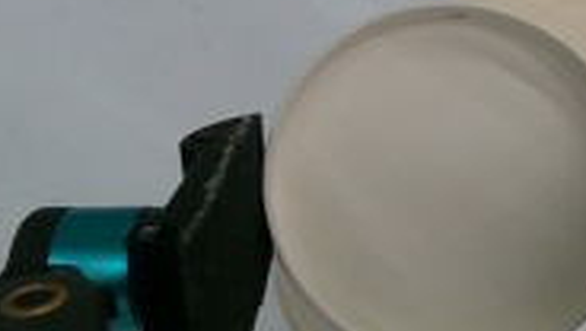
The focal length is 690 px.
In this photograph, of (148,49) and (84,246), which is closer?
(84,246)

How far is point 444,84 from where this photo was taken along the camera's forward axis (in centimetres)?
10.2

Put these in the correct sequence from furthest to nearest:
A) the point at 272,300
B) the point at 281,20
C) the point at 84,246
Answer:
1. the point at 281,20
2. the point at 272,300
3. the point at 84,246

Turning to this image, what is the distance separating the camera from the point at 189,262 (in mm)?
78

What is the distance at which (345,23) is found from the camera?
1.188 feet

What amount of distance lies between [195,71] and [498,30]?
272 mm

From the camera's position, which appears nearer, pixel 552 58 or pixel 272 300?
pixel 552 58

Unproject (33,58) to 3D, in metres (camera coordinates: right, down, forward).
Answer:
(-0.126, -0.052, 0.370)

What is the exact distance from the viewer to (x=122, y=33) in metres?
0.371

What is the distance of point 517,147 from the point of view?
98 mm

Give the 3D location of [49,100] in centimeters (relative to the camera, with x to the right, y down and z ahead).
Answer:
(-11.7, -3.1, 36.1)

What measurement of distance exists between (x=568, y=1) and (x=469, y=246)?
31.6 centimetres

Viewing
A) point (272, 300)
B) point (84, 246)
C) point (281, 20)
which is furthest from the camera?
point (281, 20)

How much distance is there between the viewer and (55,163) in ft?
1.148

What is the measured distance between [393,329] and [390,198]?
0.061 ft

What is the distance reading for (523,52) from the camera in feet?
0.330

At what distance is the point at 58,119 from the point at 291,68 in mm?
115

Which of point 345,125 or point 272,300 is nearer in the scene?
point 345,125

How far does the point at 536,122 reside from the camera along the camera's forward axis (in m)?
0.099

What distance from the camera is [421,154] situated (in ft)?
0.327

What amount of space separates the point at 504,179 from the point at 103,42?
1.004 ft

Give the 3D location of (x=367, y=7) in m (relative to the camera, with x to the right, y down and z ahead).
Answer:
(0.040, -0.082, 0.364)
